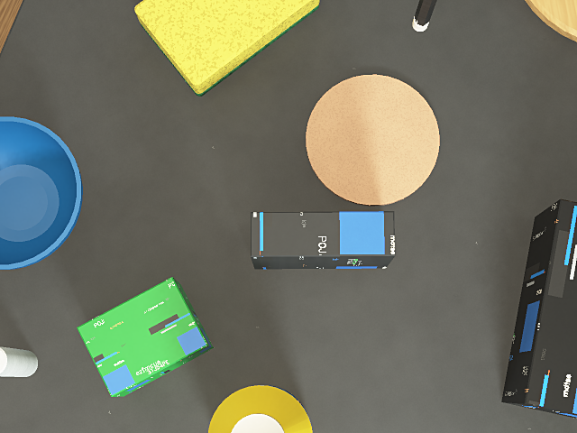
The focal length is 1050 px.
**Question:** please estimate depth for the surface at 416,405
Measure in centimeters.
**Answer:** approx. 69.6 centimeters

**Question:** Measure the coaster at 372,140 to the box at 322,240, straight line. Measure in centimeters.
**Answer:** approx. 10.9 centimeters

**Question:** What's the z-distance of the coaster at 372,140 from the camera, in centimeters?
**Answer:** approx. 72.1 centimeters

**Question:** Give the depth of the surface at 328,262 relative to the camera. Measure in centimeters.
**Answer:** approx. 67.7 centimeters

**Question:** What's the distance from my viewpoint to the surface at 233,27, in centimeters?
**Answer:** approx. 70.6 centimeters

